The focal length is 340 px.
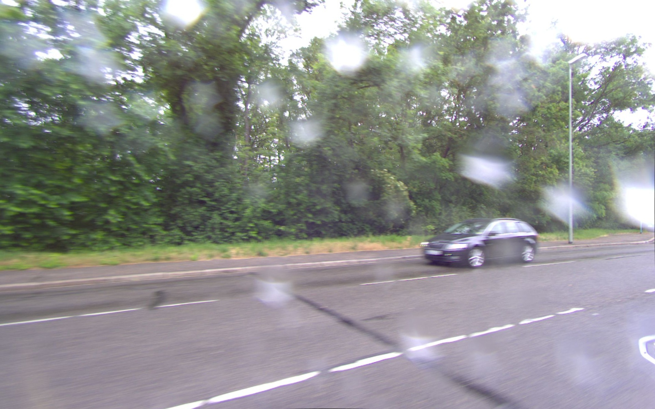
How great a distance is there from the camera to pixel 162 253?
9537 mm

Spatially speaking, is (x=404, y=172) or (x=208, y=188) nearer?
(x=208, y=188)

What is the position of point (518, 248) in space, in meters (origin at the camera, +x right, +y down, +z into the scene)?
(6.32, 1.35, 11.28)

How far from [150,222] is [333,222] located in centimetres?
772

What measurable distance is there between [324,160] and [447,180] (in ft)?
26.7

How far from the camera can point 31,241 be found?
9174mm

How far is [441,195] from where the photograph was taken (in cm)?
2049

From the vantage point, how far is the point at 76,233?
11217mm

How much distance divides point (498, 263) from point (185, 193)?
11170 millimetres

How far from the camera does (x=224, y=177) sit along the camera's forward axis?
1368cm

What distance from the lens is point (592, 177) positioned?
30.6 metres

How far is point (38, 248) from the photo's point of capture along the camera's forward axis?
8811 mm

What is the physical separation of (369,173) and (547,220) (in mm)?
17495

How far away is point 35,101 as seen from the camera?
9158 mm

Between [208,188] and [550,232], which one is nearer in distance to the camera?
[208,188]

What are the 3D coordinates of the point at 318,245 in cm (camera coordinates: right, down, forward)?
(-42, 135, 1232)

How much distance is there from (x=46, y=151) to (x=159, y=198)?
3.70 meters

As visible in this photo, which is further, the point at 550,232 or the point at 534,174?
the point at 534,174

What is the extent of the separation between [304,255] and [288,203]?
15.4 ft

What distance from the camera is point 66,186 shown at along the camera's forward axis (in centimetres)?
1032

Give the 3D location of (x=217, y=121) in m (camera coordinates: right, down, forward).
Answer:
(-4.52, -3.31, 13.49)

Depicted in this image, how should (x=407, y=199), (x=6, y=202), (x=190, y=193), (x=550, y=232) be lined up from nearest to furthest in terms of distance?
(x=6, y=202)
(x=190, y=193)
(x=407, y=199)
(x=550, y=232)

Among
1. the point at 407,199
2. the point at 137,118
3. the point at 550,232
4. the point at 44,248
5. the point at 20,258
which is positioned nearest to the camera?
the point at 20,258
